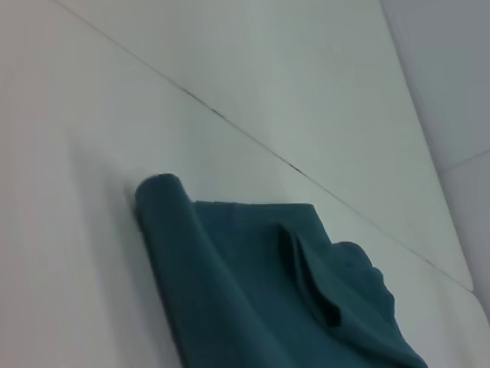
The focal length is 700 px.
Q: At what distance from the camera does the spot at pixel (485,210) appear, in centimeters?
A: The depth is 95.6 cm.
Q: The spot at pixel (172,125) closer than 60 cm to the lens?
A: yes
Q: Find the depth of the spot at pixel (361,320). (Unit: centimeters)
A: I'd estimate 50.1 cm.
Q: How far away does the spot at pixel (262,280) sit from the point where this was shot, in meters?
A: 0.434 m, roughly.
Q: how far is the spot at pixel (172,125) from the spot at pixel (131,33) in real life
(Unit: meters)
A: About 0.064 m apart.
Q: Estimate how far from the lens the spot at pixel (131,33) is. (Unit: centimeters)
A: I'd say 44.8 cm.
